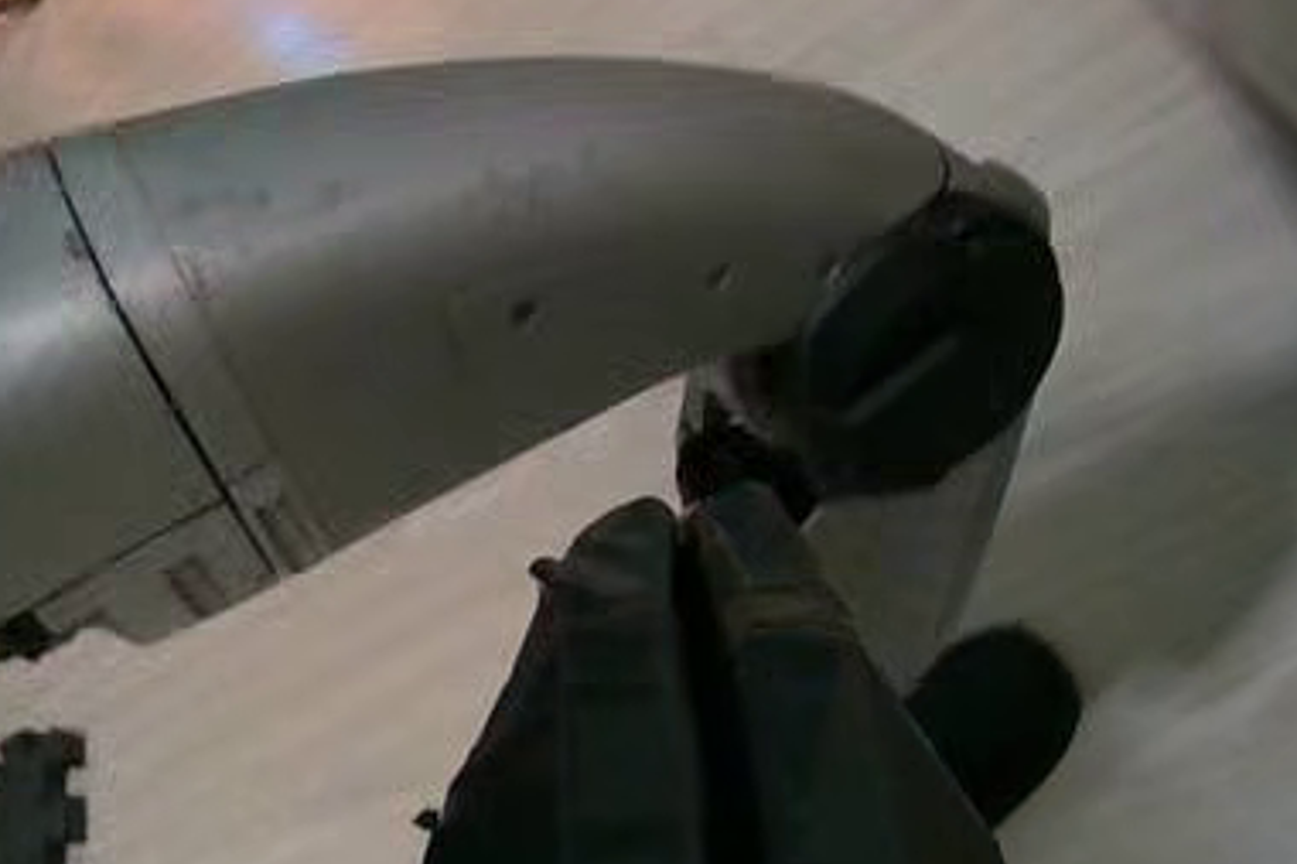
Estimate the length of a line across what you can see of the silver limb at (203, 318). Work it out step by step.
Actual size: about 8.0 cm
Edges: (151, 113), (271, 579)
Size in pixels = sqrt((271 - 151)^2 + (579 - 113)^2) = 481 px
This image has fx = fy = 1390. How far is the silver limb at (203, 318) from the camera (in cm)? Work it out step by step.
Distance from the camera = focal length * actual size / size in pixels = 1390 * 8.0 / 481 = 23.1 cm
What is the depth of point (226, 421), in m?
0.216
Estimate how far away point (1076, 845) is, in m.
0.579
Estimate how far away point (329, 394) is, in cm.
22.4
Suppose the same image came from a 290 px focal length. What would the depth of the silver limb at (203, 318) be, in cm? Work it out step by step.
Distance from the camera = focal length * actual size / size in pixels = 290 * 8.0 / 481 = 4.8 cm
